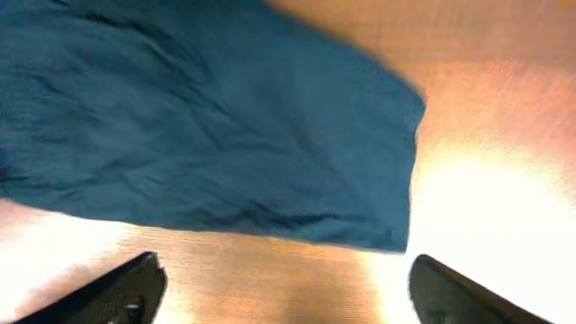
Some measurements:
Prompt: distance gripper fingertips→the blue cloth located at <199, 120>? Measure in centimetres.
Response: 22.2 centimeters away.

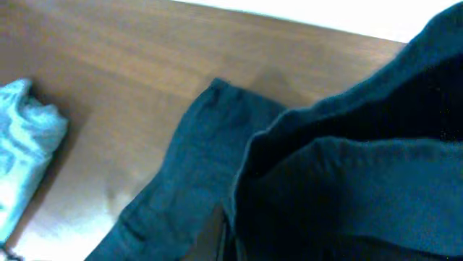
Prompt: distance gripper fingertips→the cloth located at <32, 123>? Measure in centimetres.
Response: 39.9 centimeters away.

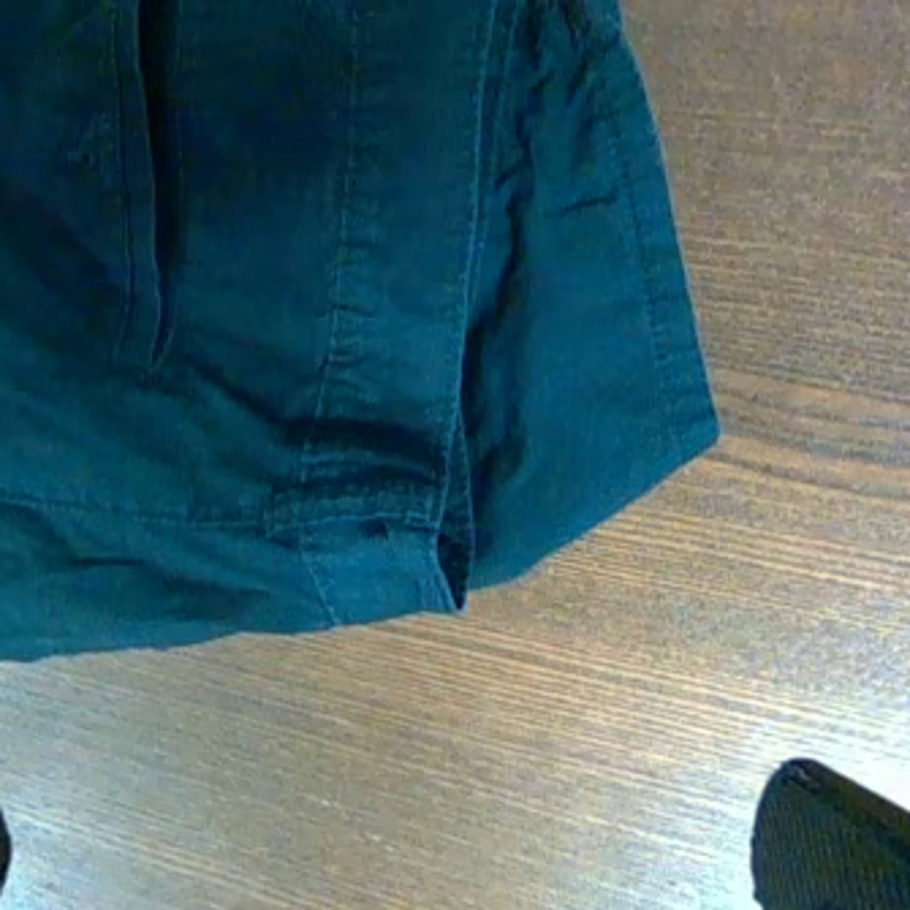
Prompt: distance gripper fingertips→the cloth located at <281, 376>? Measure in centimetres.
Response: 18.1 centimeters away.

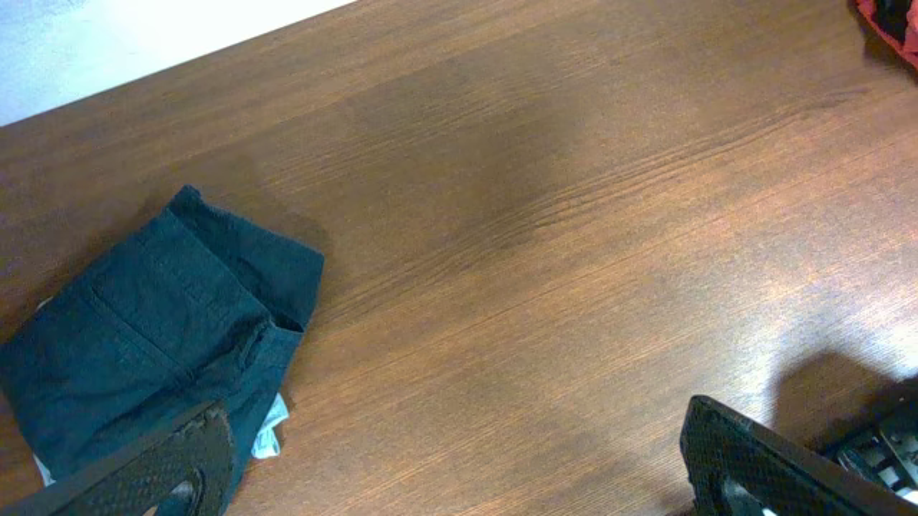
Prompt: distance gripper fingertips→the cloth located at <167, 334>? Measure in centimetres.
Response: 44.4 centimeters away.

